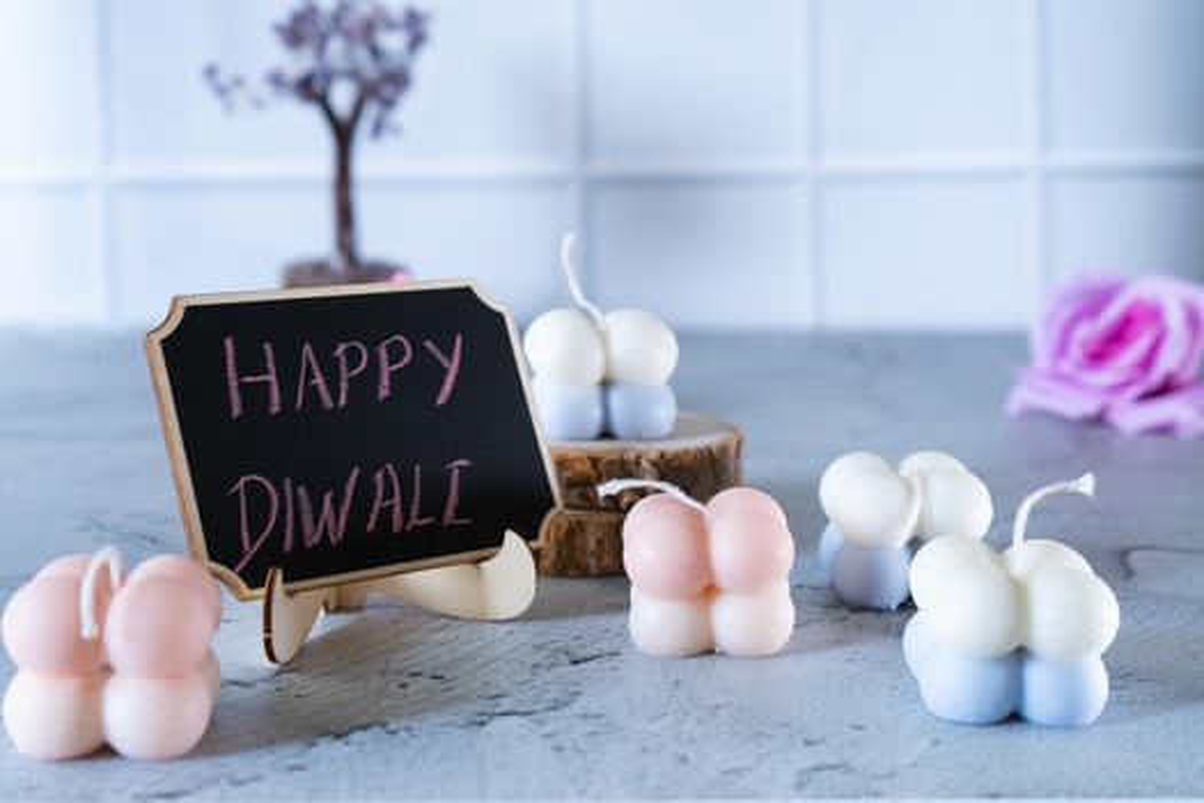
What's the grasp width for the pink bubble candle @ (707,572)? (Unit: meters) 0.043 meters
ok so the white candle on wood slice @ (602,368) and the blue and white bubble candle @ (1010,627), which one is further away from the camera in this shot The white candle on wood slice
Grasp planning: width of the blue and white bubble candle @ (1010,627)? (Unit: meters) 0.038 meters
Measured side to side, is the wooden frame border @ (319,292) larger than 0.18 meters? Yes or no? No
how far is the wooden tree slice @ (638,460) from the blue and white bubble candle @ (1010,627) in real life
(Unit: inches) 5.6 inches
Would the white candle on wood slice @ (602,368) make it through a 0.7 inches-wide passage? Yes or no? No
